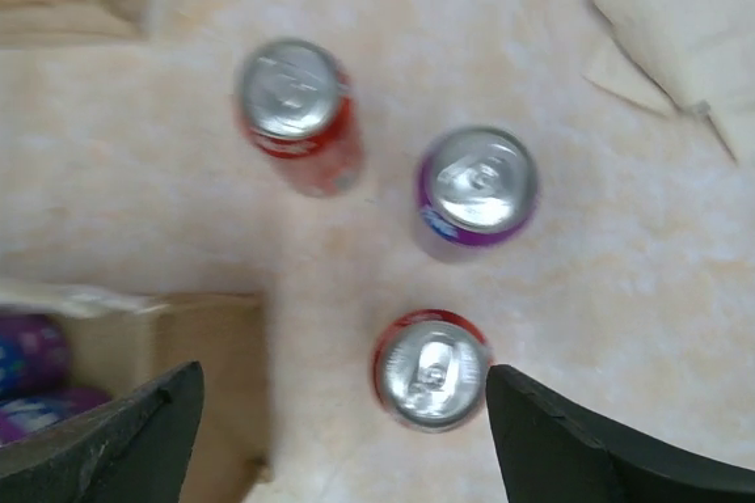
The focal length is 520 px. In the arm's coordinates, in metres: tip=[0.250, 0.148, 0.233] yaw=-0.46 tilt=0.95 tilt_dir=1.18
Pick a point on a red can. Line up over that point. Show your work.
Red can: pixel (296, 104)
Going straight down, the gripper lands at: (370, 364)
Offset right in the image ≈ -0.038 m
Offset up in the image ≈ 0.134 m
Image right, in the arm's axes = (cos(yaw), sin(yaw)) = (cos(-0.46), sin(-0.46)) = (0.896, -0.444)
Image up, in the arm's axes = (-sin(yaw), cos(yaw)) = (0.444, 0.896)
Move = offset right × image right + offset up × image up = -0.038 × (0.896, -0.444) + 0.134 × (0.444, 0.896) = (0.025, 0.137) m
New position = tip + move = (0.250, 0.148) + (0.025, 0.137) = (0.275, 0.285) m
Distance to move = √(0.025² + 0.137²) = 0.139 m
Lined up before moving (within 0.02 m)? 0.139 ≥ 0.02, so no
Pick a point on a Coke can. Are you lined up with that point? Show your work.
Coke can: pixel (430, 362)
Going straight down, the gripper lands at: (370, 364)
Offset right in the image ≈ 0.030 m
Offset up in the image ≈ 0.002 m
Image right, in the arm's axes = (cos(yaw), sin(yaw)) = (cos(-0.46), sin(-0.46)) = (0.896, -0.444)
Image up, in the arm's axes = (-sin(yaw), cos(yaw)) = (0.444, 0.896)
Move = offset right × image right + offset up × image up = 0.030 × (0.896, -0.444) + 0.002 × (0.444, 0.896) = (0.028, -0.012) m
New position = tip + move = (0.250, 0.148) + (0.028, -0.012) = (0.278, 0.136) m
Distance to move = √(0.028² + (-0.012)²) = 0.030 m
Lined up (within 0.02 m)? 0.030 ≥ 0.02, so no
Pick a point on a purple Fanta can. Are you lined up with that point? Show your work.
Purple Fanta can: pixel (8, 355)
Going straight down, the gripper lands at: (370, 364)
Offset right in the image ≈ -0.232 m
Offset up in the image ≈ 0.001 m
Image right, in the arm's axes = (cos(yaw), sin(yaw)) = (cos(-0.46), sin(-0.46)) = (0.896, -0.444)
Image up, in the arm's axes = (-sin(yaw), cos(yaw)) = (0.444, 0.896)
Move = offset right × image right + offset up × image up = -0.232 × (0.896, -0.444) + 0.001 × (0.444, 0.896) = (-0.207, 0.104) m
New position = tip + move = (0.250, 0.148) + (-0.207, 0.104) = (0.043, 0.252) m
Distance to move = √((-0.207)² + 0.104²) = 0.232 m
Lined up (within 0.02 m)? 0.232 ≥ 0.02, so no
